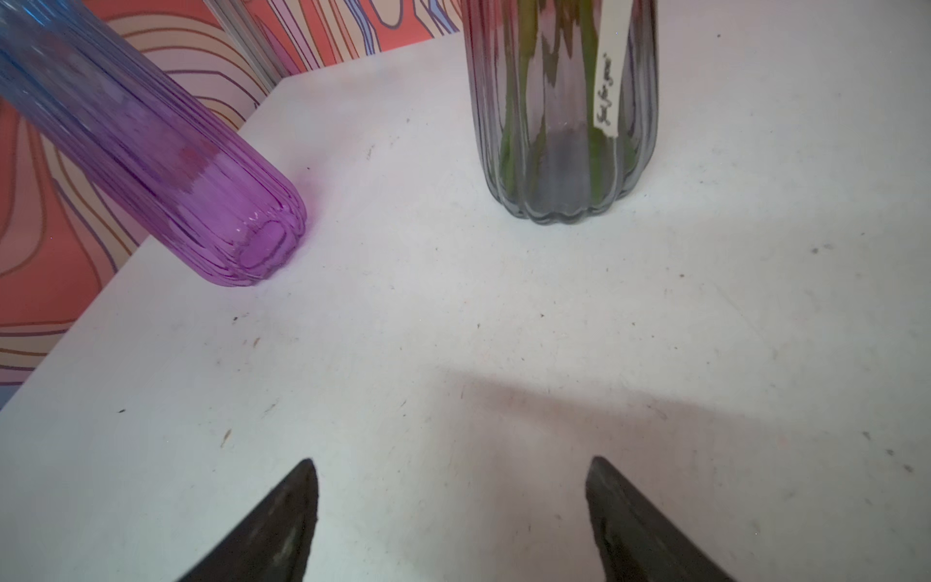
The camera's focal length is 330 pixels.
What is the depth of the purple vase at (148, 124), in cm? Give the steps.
Physical size ~ 7.8 cm
Edges: (97, 184), (180, 87)
Apparent size = sqrt((180 - 97)**2 + (184 - 87)**2) = 128 px
Distance from the camera = focal length * physical size / apparent size = 330 * 7.8 / 128 = 20.1 cm
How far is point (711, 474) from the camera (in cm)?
12.3
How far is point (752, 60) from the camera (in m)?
0.218
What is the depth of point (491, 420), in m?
0.160
